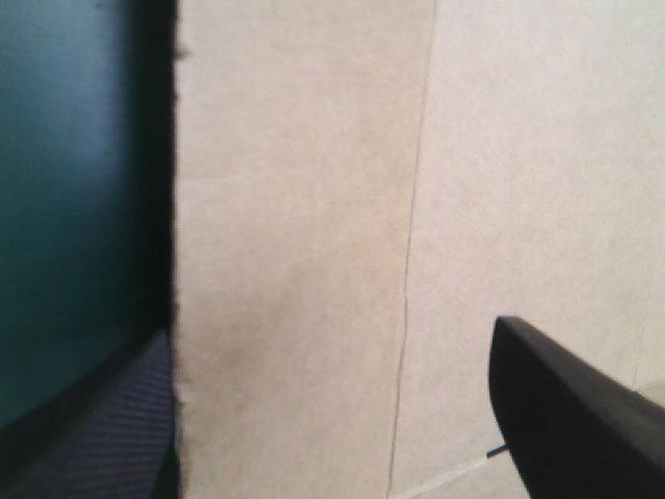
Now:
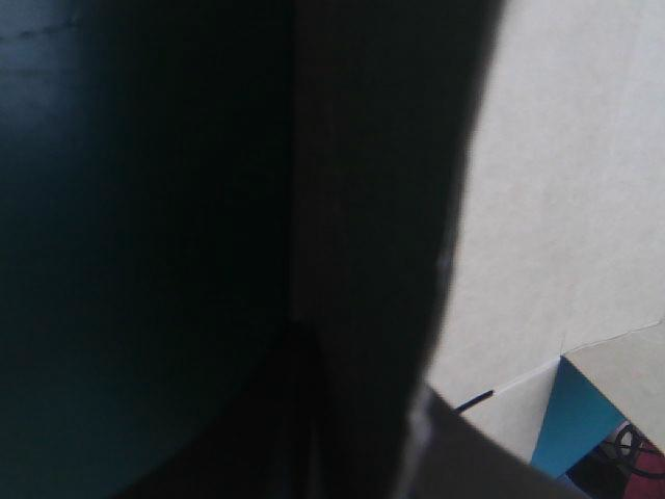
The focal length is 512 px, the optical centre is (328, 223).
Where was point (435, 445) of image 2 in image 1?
on the gripper
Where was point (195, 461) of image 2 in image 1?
on the gripper
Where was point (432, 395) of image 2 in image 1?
on the gripper
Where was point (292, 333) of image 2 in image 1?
on the gripper
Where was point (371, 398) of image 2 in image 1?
on the gripper
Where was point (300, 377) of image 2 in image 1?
on the gripper
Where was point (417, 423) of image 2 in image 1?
on the gripper
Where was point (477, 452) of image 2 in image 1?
on the gripper
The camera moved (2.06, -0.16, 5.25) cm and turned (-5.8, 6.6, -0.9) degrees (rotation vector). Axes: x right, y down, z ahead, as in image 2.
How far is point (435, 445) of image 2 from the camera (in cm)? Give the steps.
Same point in image 1: it moves with the camera, so can't triangulate
Depth by eye ≈ 7.0 cm
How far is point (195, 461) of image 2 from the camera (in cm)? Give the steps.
Same point in image 1: it moves with the camera, so can't triangulate
Depth by eye ≈ 6.7 cm
